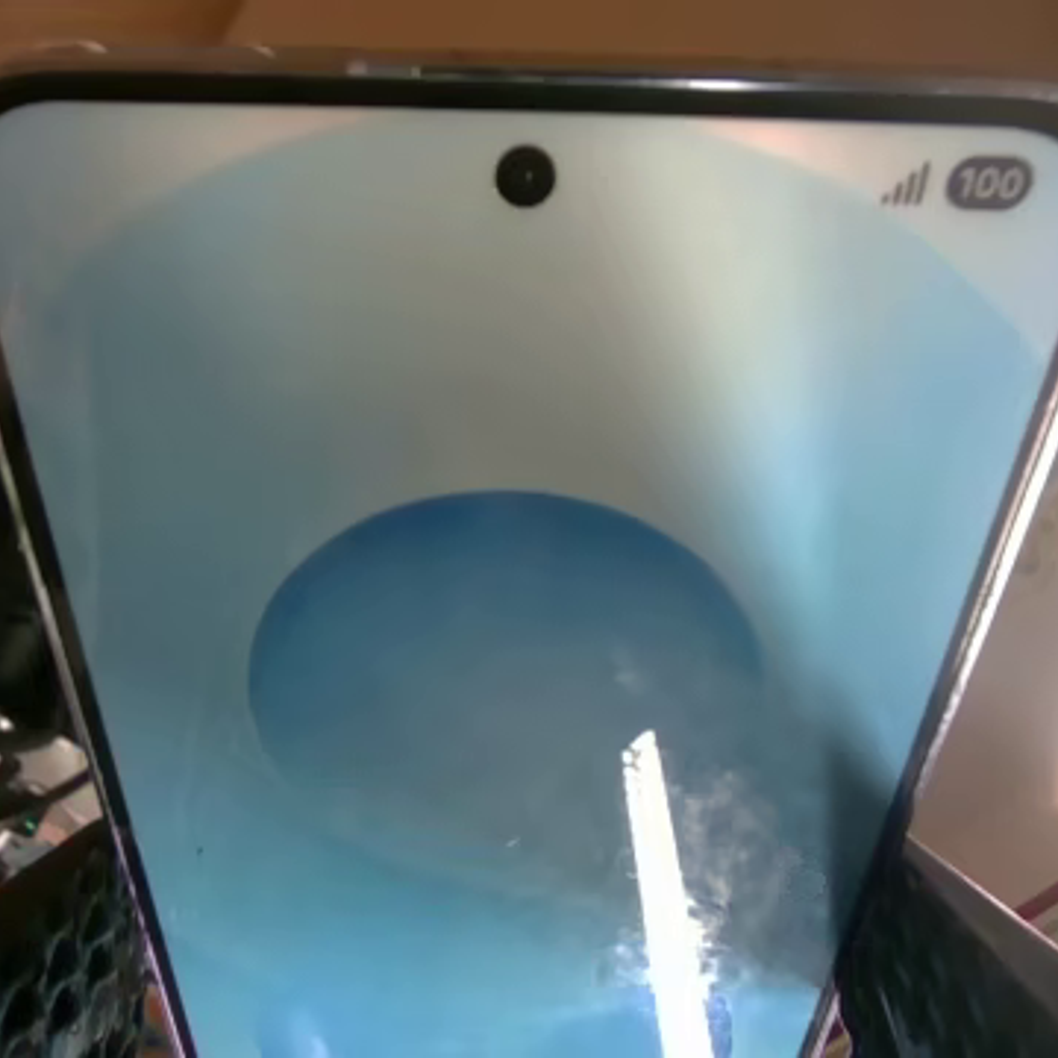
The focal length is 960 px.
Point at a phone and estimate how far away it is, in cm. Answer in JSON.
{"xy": [533, 380], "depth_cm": 6.0}
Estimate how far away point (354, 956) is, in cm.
9.0
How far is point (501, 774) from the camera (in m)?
0.077
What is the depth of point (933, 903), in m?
0.075
